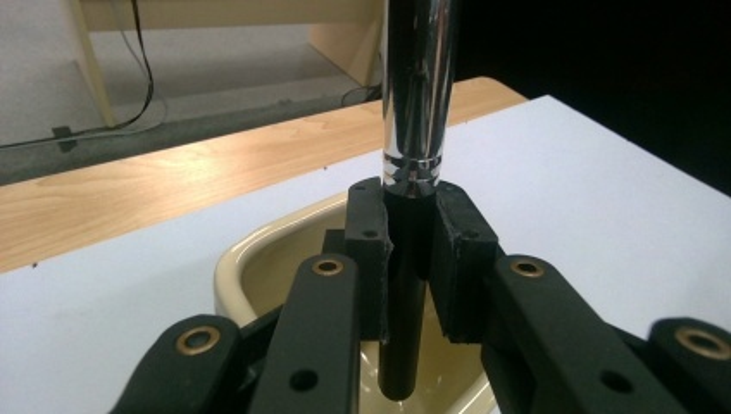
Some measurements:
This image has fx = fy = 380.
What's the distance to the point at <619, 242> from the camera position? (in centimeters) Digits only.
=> 33.1
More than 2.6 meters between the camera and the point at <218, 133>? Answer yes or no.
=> No.
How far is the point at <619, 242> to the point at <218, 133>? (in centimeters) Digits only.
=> 145.9
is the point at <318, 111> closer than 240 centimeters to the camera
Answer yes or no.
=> Yes.
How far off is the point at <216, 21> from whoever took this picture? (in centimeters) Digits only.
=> 134.5
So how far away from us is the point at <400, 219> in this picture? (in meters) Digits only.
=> 0.095
